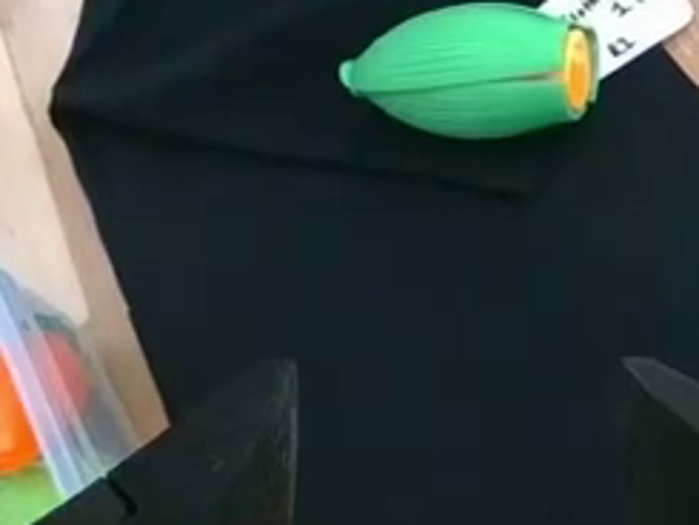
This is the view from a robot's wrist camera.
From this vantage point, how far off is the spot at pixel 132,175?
About 40 cm.
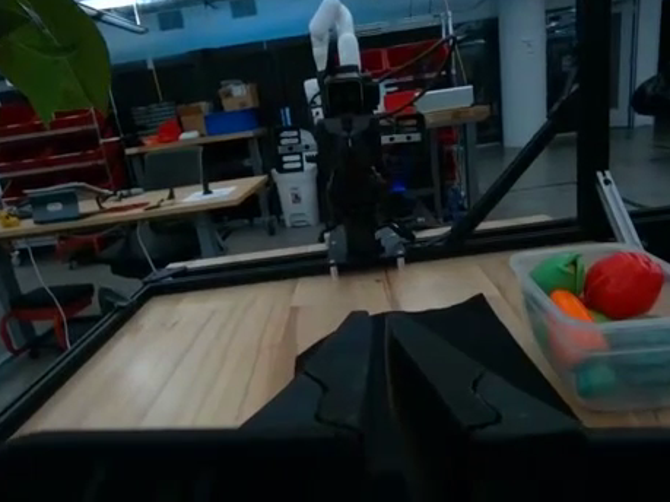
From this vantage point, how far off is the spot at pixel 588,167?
About 73 cm.
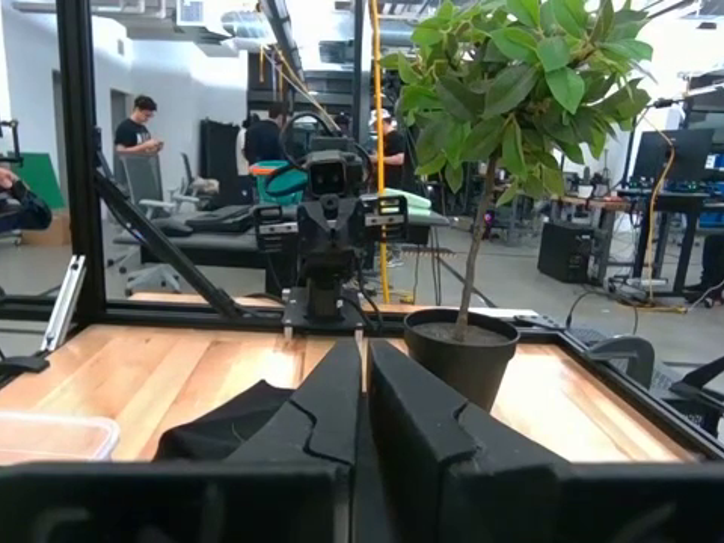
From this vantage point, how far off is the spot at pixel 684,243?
About 456 cm.
